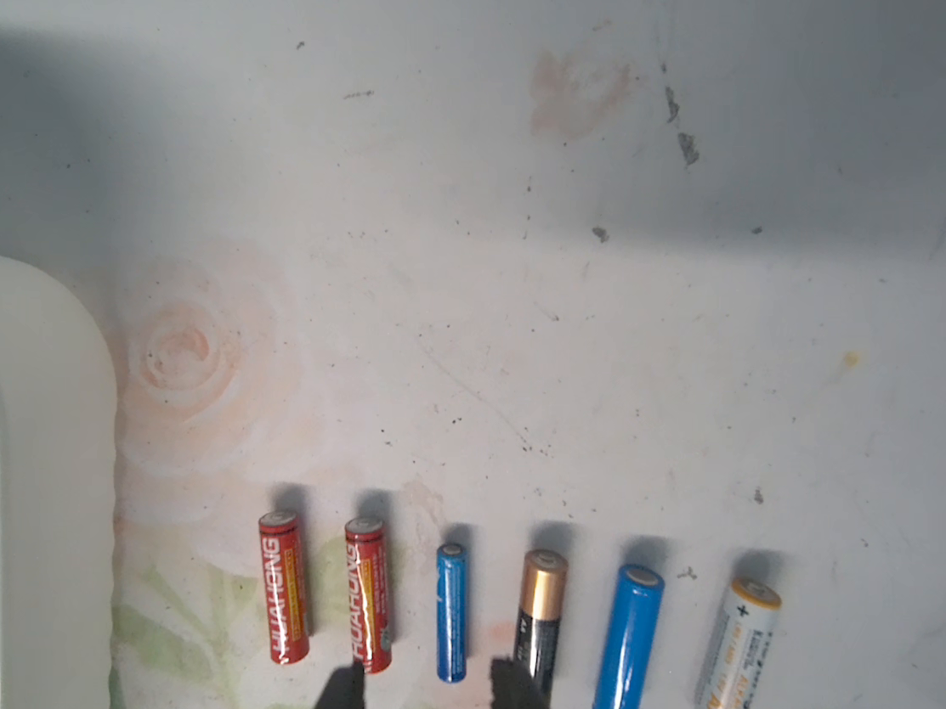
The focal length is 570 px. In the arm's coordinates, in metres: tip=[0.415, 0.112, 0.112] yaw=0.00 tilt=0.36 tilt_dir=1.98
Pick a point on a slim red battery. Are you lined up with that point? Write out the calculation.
Slim red battery: at (279, 525)
Going straight down, the gripper lands at: (455, 475)
Offset right in the picture ≈ -0.058 m
Offset up in the picture ≈ -0.015 m
Picture right, in the arm's axes = (cos(yaw), sin(yaw)) = (cos(0.00), sin(0.00)) = (1.000, 0.000)
Picture up, in the arm's axes = (-sin(yaw), cos(yaw)) = (0.000, 1.000)
Move = offset right · picture right + offset up · picture up = -0.058 · (1.000, 0.000) + (-0.015) · (0.000, 1.000) = (-0.058, -0.015) m
New position = tip + move = (0.415, 0.112) + (-0.058, -0.015) = (0.357, 0.097) m
Length of the move = √((-0.058)² + (-0.015)²) = 0.060 m
Lined up (within 0.02 m)? 0.060 ≥ 0.02, so no
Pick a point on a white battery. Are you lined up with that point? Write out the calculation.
White battery: at (749, 613)
Going straight down, the gripper lands at: (455, 475)
Offset right in the picture ≈ 0.090 m
Offset up in the picture ≈ -0.032 m
Picture right, in the arm's axes = (cos(yaw), sin(yaw)) = (cos(0.00), sin(0.00)) = (1.000, 0.000)
Picture up, in the arm's axes = (-sin(yaw), cos(yaw)) = (0.000, 1.000)
Move = offset right · picture right + offset up · picture up = 0.090 · (1.000, 0.000) + (-0.032) · (0.000, 1.000) = (0.090, -0.032) m
New position = tip + move = (0.415, 0.112) + (0.090, -0.032) = (0.505, 0.080) m
Length of the move = √(0.090² + (-0.032)²) = 0.096 m
Lined up (within 0.02 m)? 0.096 ≥ 0.02, so no
